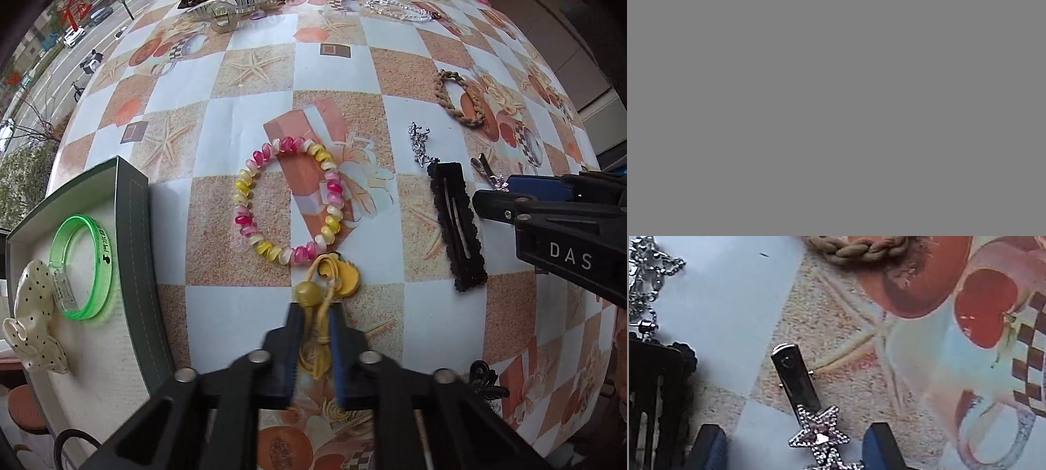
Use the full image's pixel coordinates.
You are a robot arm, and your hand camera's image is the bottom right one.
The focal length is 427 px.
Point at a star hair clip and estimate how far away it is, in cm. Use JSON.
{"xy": [829, 460], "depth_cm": 12.5}
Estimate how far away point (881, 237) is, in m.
0.134
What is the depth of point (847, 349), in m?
0.130
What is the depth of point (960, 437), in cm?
12.7
